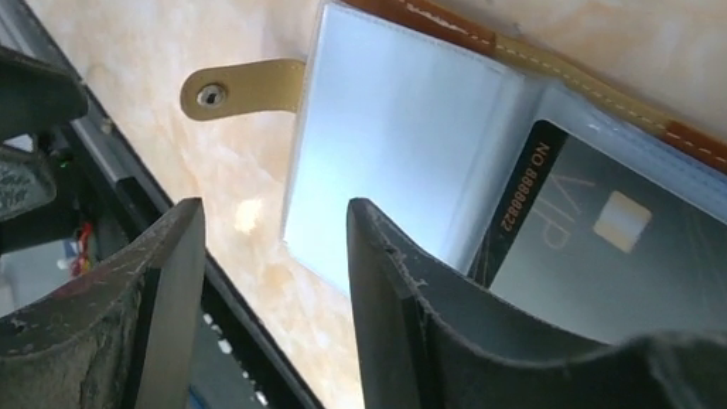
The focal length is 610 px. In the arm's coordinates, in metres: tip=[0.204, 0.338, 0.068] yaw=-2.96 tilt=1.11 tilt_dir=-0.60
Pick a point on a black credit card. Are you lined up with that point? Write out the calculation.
Black credit card: at (606, 256)
Spot straight below the gripper: (387, 185)
Offset right in the image: about 0.057 m
Offset up in the image: about -0.003 m
Image right, in the arm's axes = (cos(yaw), sin(yaw)) = (cos(-2.96), sin(-2.96)) = (-0.984, -0.181)
Image up, in the arm's axes = (-sin(yaw), cos(yaw)) = (0.181, -0.984)
Move = offset right * image right + offset up * image up = 0.057 * (-0.984, -0.181) + (-0.003) * (0.181, -0.984) = (-0.057, -0.007) m
Goal = tip + move = (0.204, 0.338) + (-0.057, -0.007) = (0.147, 0.331) m
Length of the move = sqrt((-0.057)^2 + (-0.007)^2) = 0.057 m
Lined up (within 0.02 m)? 0.057 >= 0.02, so no
